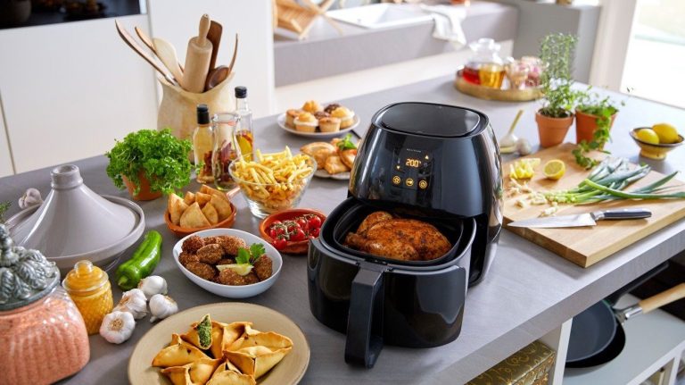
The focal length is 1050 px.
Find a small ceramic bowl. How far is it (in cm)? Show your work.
Position in the image: (228, 288)
Opposite edges: (174, 259), (280, 272)
Apparent size = √((280 − 174)² + (272 − 259)²) = 107 px
Physical size ≈ 17.6 cm
Depth = focal length × physical size ÷ apparent size = 1050 × 17.6 ÷ 107 = 172.7 cm
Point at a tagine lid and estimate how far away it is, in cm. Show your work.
Position in the image: (72, 218)
Opposite edges: (8, 221), (138, 214)
Apparent size = √((138 − 8)² + (221 − 214)²) = 130 px
Physical size ≈ 21.6 cm
Depth = focal length × physical size ÷ apparent size = 1050 × 21.6 ÷ 130 = 174.5 cm
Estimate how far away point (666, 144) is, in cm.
231.5
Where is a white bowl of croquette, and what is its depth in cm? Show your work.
Position in the image: (226, 254)
Opposite edges: (174, 250), (279, 273)
Apparent size = √((279 − 174)² + (273 − 250)²) = 107 px
Physical size ≈ 18.2 cm
Depth = focal length × physical size ÷ apparent size = 1050 × 18.2 ÷ 107 = 178.6 cm
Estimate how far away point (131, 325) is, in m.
1.640
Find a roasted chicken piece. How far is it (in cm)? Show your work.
Position in the image: (398, 238)
Opposite edges: (347, 234), (451, 245)
Apparent size = √((451 − 347)² + (245 − 234)²) = 105 px
Physical size ≈ 16.8 cm
Depth = focal length × physical size ÷ apparent size = 1050 × 16.8 ÷ 105 = 168.0 cm
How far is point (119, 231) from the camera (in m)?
1.767
